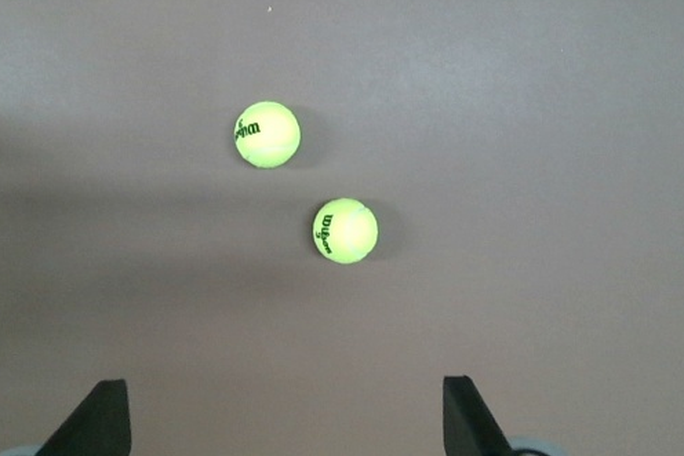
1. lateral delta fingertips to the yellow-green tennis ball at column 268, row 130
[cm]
left 3.8
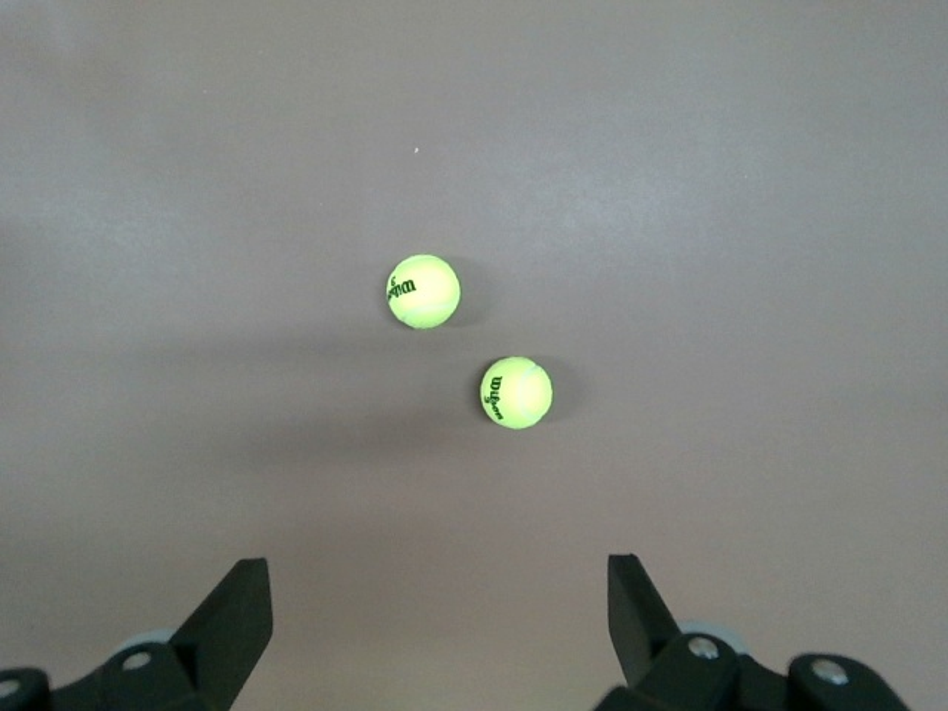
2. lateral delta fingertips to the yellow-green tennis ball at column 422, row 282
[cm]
left 3.4
